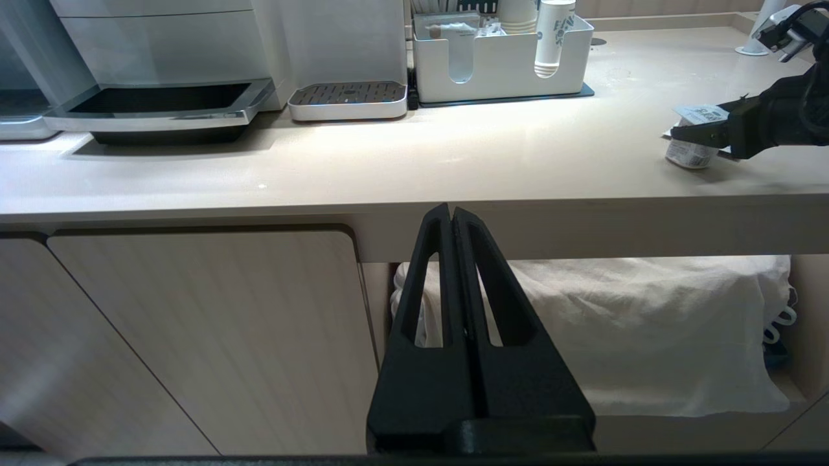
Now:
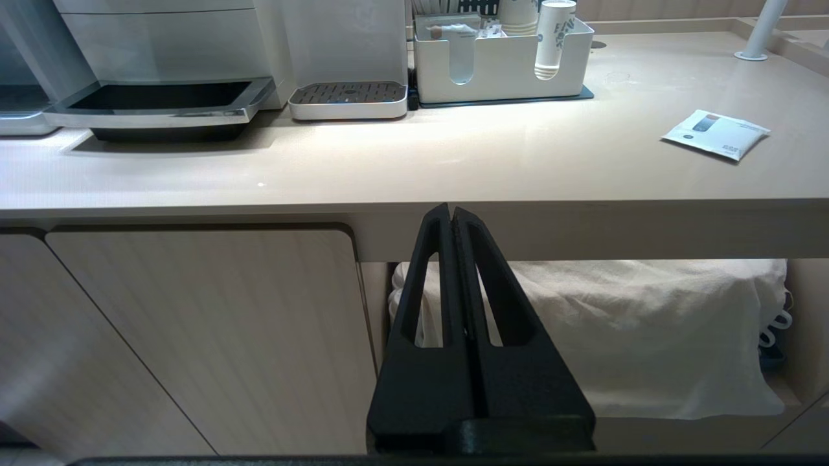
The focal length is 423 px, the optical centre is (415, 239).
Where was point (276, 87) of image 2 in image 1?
[275, 88]
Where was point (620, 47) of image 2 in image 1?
[621, 44]
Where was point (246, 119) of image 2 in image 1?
[246, 121]
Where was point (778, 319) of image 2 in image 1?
[782, 315]
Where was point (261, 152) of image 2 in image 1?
[262, 153]
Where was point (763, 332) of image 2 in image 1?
[767, 329]
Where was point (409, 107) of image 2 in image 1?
[409, 107]
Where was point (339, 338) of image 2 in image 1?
[341, 338]
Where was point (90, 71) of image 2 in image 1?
[90, 75]
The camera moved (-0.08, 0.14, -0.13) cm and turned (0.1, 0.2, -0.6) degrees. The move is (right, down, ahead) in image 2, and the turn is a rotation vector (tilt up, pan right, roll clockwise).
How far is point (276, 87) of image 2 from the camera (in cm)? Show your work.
In image 1: (275, 88)
Lens distortion: small
Corrected for the turn = (275, 88) rotated by (-0.1, -0.2, 0.6) degrees = (275, 87)
Disparity in x = 275 − 276 = -1 px, too small to triangulate
Estimated depth ≈ 68.1 cm
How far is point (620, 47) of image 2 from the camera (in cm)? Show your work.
In image 1: (621, 44)
Lens distortion: small
Corrected for the turn = (621, 44) rotated by (-0.1, -0.2, 0.6) degrees = (621, 47)
Disparity in x = 621 − 620 = 1 px, too small to triangulate
Estimated depth ≈ 91.8 cm
